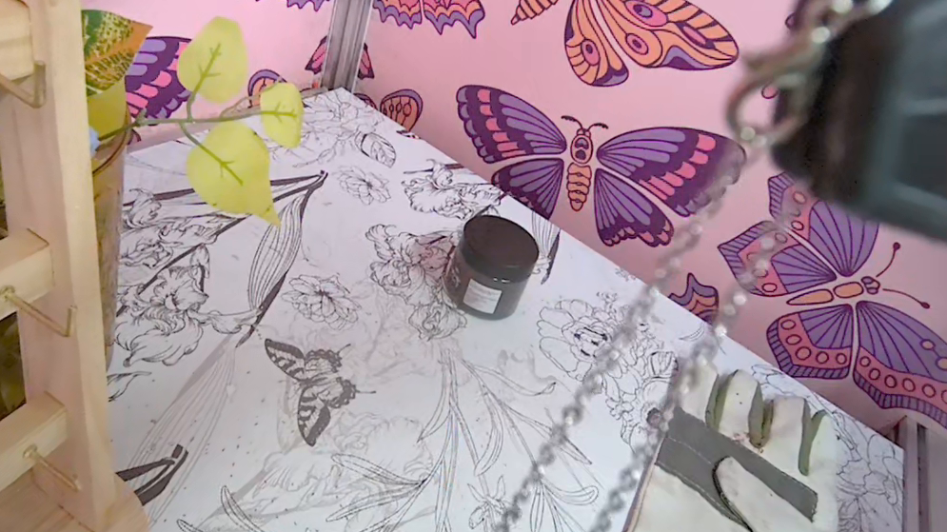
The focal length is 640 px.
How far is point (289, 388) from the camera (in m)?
0.458
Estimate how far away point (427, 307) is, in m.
0.563
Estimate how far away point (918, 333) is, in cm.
60.2
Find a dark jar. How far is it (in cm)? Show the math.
Position in the image: (495, 253)
Opposite edges: (470, 314), (510, 221)
Size in pixels = √((510 − 470)² + (314 − 221)²) = 101 px
Actual size ≈ 8.6 cm
Distance = focal length × actual size / size in pixels = 640 × 8.6 / 101 = 54.5 cm
